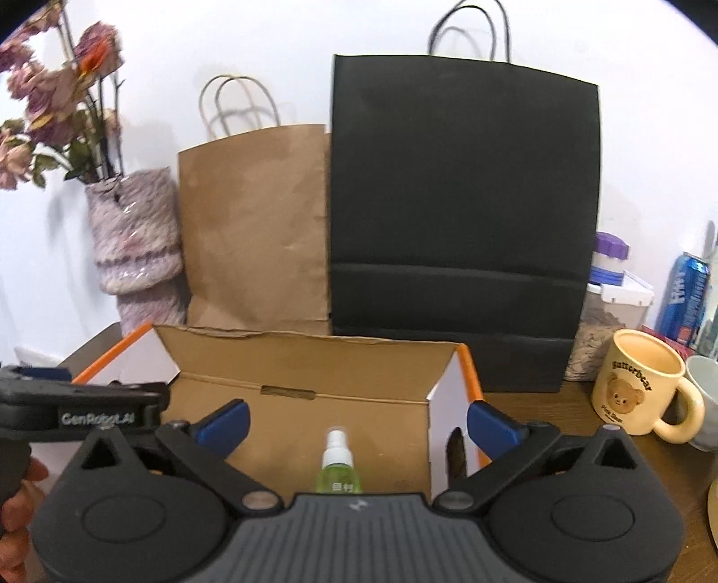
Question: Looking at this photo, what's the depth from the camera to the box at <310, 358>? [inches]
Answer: 12.3 inches

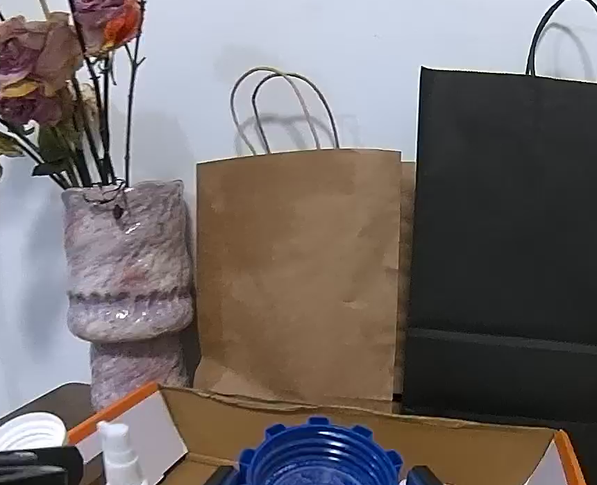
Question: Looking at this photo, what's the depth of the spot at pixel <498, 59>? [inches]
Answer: 17.7 inches

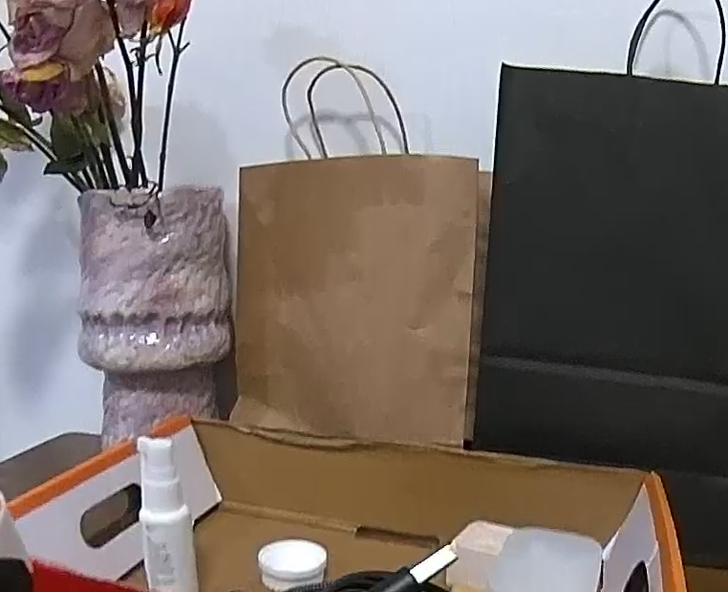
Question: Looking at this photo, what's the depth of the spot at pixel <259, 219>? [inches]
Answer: 23.6 inches

